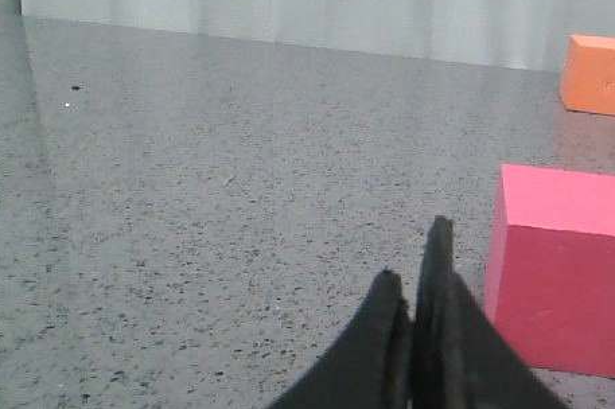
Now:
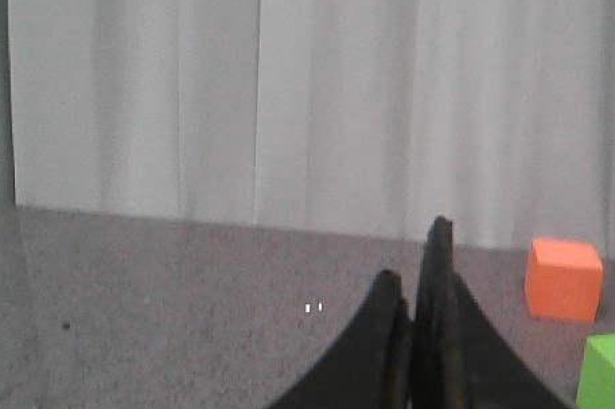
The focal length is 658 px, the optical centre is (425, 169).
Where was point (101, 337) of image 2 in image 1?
[115, 99]
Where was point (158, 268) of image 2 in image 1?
[172, 62]
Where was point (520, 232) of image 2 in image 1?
[553, 51]
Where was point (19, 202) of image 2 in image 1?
[25, 11]
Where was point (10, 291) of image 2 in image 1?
[17, 67]
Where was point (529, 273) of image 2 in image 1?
[567, 66]
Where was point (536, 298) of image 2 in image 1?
[575, 89]
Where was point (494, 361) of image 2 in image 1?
on the gripper
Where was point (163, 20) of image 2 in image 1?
out of view
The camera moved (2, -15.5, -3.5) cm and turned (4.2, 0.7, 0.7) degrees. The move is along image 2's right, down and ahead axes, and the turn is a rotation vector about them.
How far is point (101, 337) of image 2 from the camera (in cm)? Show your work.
Match in image 1: (115, 99)
Lens distortion: small
With the camera's turn undone = (115, 99) rotated by (-4.2, -0.7, -0.7) degrees = (106, 151)
Shift in y = 151 - 337 = -186 px
Pixels from centre = 151 - 169 = -18 px
Depth = (focal length * move down - pixels from centre * move ahead) / shift = (658 * (-15.5) - (-18) * (-3.5)) / (-186) = (-10199 - 63) / (-186) = -10262 / (-186) = 55.2 cm
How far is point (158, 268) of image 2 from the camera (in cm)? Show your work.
Match in image 1: (172, 62)
Lens distortion: small
With the camera's turn undone = (172, 62) rotated by (-4.2, -0.7, -0.7) degrees = (164, 114)
Shift in y = 114 - 268 = -154 px
Pixels from centre = 114 - 169 = -55 px
Depth = (focal length * move down - pixels from centre * move ahead) / shift = (658 * (-15.5) - (-55) * (-3.5)) / (-154) = (-10199 - 192.5) / (-154) = -10391.5 / (-154) = 67.5 cm
